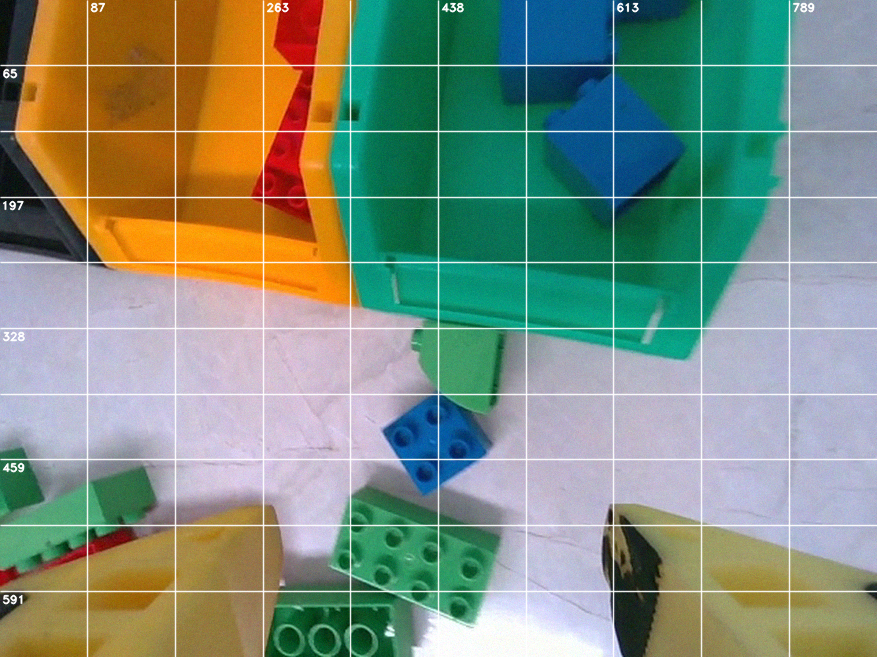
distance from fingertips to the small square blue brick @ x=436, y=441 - 5 inches.
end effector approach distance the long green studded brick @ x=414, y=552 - 3 inches.
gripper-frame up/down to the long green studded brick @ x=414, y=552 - 4 inches down.
